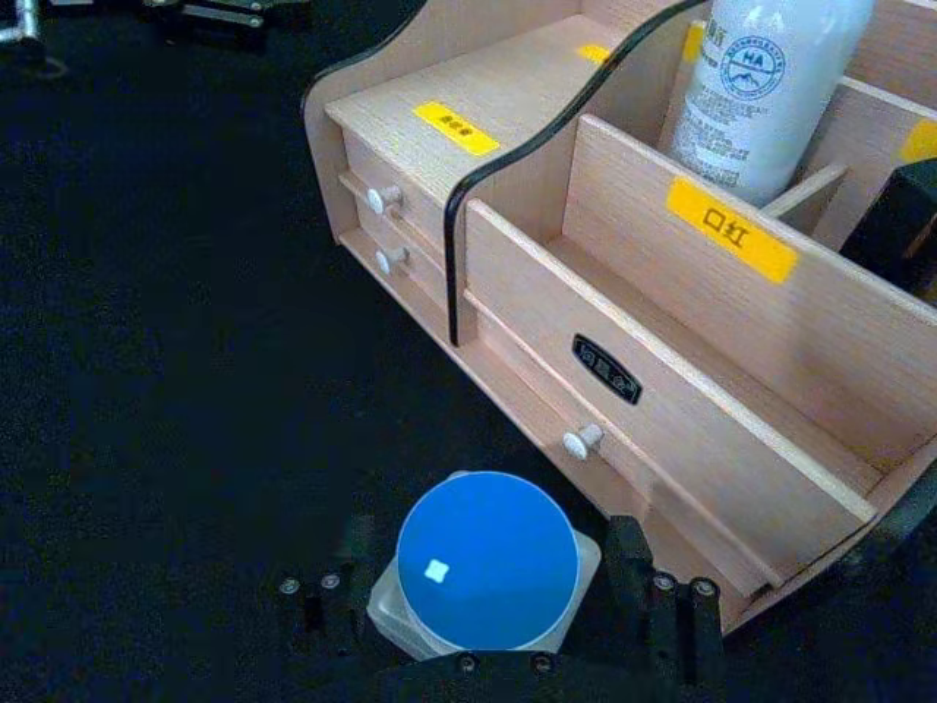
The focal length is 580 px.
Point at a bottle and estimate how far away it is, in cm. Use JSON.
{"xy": [769, 88], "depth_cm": 17.5}
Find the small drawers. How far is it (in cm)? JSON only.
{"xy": [586, 441], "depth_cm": 22.5}
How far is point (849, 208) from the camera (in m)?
0.217
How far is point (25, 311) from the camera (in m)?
0.306
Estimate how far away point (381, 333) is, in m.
0.294
